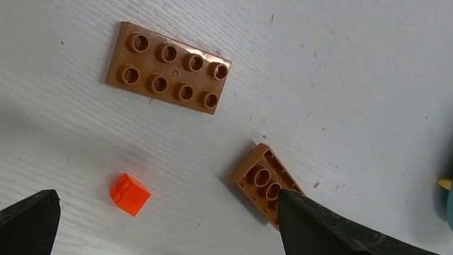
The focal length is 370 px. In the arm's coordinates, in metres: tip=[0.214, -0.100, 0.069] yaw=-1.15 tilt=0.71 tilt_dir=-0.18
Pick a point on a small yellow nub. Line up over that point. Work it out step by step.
Small yellow nub: at (444, 182)
Going straight down, the gripper lands at: (119, 154)
Gap right in the image ≈ 0.317 m
Gap up in the image ≈ -0.074 m
Image right, in the arm's axes = (cos(yaw), sin(yaw)) = (cos(-1.15), sin(-1.15)) = (0.408, -0.913)
Image up, in the arm's axes = (-sin(yaw), cos(yaw)) = (0.913, 0.408)
Move = gap right · image right + gap up · image up = 0.317 · (0.408, -0.913) + (-0.074) · (0.913, 0.408) = (0.062, -0.320) m
New position = tip + move = (0.214, -0.100) + (0.062, -0.320) = (0.276, -0.420) m
Length of the move = √(0.062² + (-0.320)²) = 0.326 m
Lined up to begin with (within 0.02 m)? 0.326 ≥ 0.02, so no
